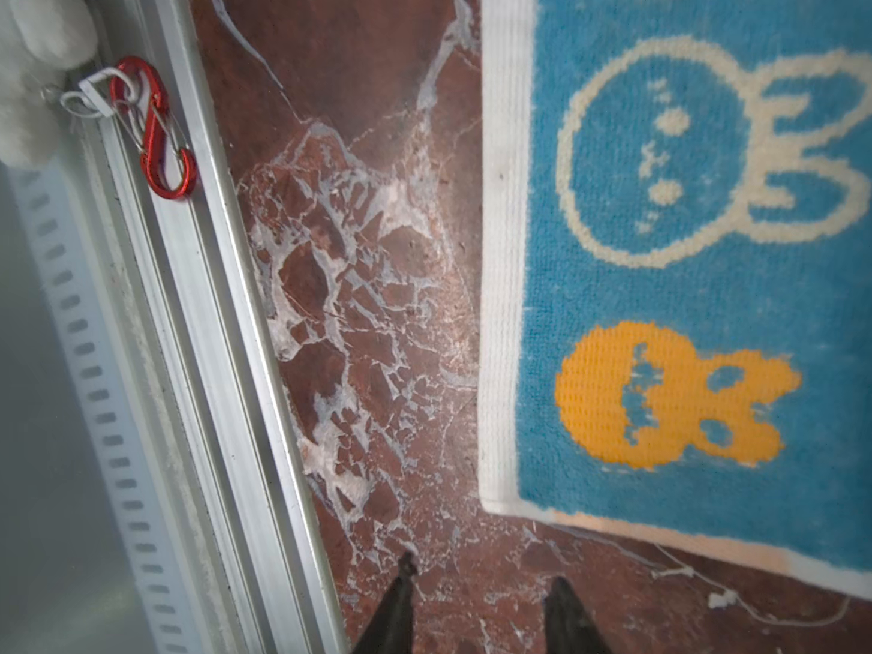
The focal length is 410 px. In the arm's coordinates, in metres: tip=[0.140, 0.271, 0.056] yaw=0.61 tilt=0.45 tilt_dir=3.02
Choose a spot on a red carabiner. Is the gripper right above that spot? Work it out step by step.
Red carabiner: at (158, 134)
Spot straight below the gripper: (516, 495)
Error right in the image ≈ -0.144 m
Error up in the image ≈ 0.122 m
Image right, in the arm's axes = (cos(yaw), sin(yaw)) = (cos(0.61), sin(0.61)) = (0.820, 0.573)
Image up, in the arm's axes = (-sin(yaw), cos(yaw)) = (-0.573, 0.820)
Move = error right × image right + error up × image up = -0.144 × (0.820, 0.573) + 0.122 × (-0.573, 0.820) = (-0.188, 0.018) m
Goal = tip + move = (0.140, 0.271) + (-0.188, 0.018) = (-0.048, 0.289) m
Length of the move = √((-0.188)² + 0.018²) = 0.189 m
Lined up (within 0.02 m)? 0.189 ≥ 0.02, so no
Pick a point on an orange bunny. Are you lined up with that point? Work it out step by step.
Orange bunny: at (661, 400)
Spot straight below the gripper: (516, 495)
Error right in the image ≈ 0.042 m
Error up in the image ≈ 0.035 m
Image right, in the arm's axes = (cos(yaw), sin(yaw)) = (cos(0.61), sin(0.61)) = (0.820, 0.573)
Image up, in the arm's axes = (-sin(yaw), cos(yaw)) = (-0.573, 0.820)
Move = error right × image right + error up × image up = 0.042 × (0.820, 0.573) + 0.035 × (-0.573, 0.820) = (0.014, 0.053) m
Goal = tip + move = (0.140, 0.271) + (0.014, 0.053) = (0.154, 0.324) m
Length of the move = √(0.014² + 0.053²) = 0.055 m
Lined up (within 0.02 m)? 0.055 ≥ 0.02, so no
